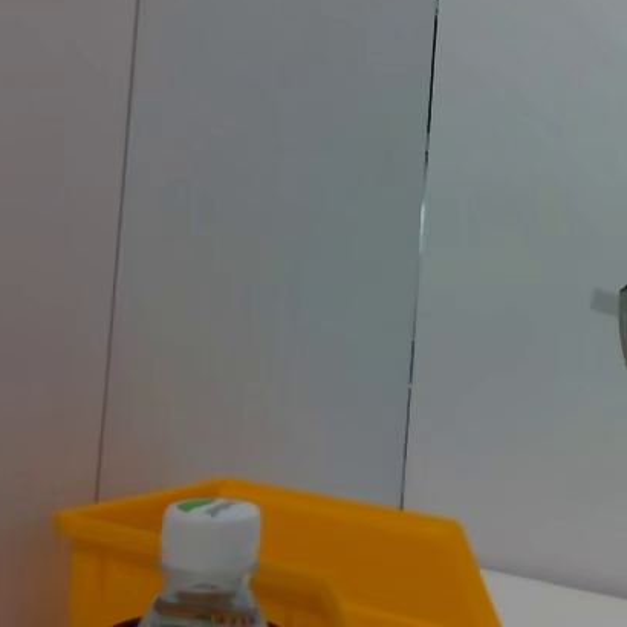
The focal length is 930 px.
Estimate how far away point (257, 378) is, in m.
0.724
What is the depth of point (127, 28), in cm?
58.8
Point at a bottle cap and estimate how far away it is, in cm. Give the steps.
Position in the image: (208, 536)
Edge pixels: (162, 536), (259, 536)
Apparent size = 259 - 162 = 97 px
Real size ≈ 3.0 cm
Distance from the camera = focal length × real size / apparent size = 930 × 3.0 / 97 = 28.8 cm
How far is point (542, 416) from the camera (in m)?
0.891
